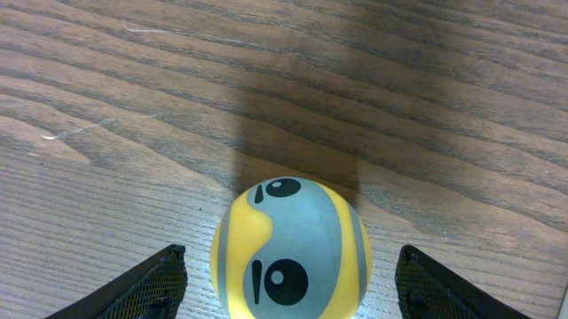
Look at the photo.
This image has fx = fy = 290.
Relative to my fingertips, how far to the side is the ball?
0.002m right.
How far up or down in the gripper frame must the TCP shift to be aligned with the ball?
0.013m up.
